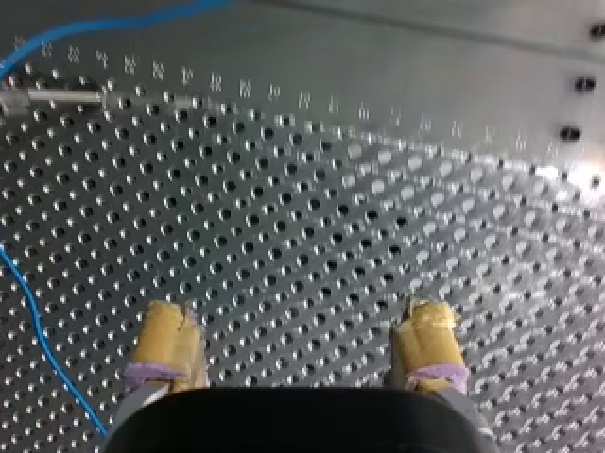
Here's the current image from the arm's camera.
Could you estimate how far pixel (458, 87) is from the camera? Give it in m. -> 0.362
Report the depth value at pixel (307, 191). Give it in m. -> 0.387
What's the depth to pixel (604, 265)? Give it in m. -> 0.373
From the camera, how far is pixel (271, 316)? Give it in m. -> 0.409
Let me check the distance from pixel (307, 191) to pixel (458, 87). Give it in m. -> 0.116
In this picture, how far from the camera is pixel (526, 299)? Give it in m. -> 0.385
